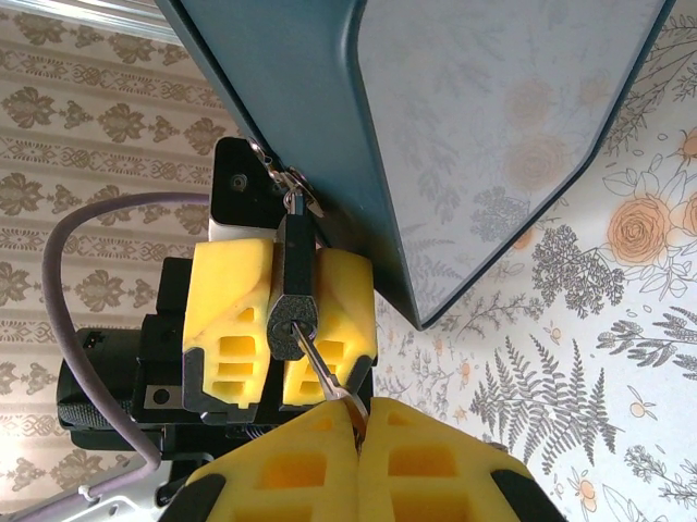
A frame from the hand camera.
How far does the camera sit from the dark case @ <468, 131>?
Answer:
0.093 m
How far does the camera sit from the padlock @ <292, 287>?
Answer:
0.101 m
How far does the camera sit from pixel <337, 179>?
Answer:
0.100 m
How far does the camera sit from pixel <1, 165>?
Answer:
0.656 m
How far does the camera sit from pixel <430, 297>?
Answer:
0.162 m
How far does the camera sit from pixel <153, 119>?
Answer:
0.726 m
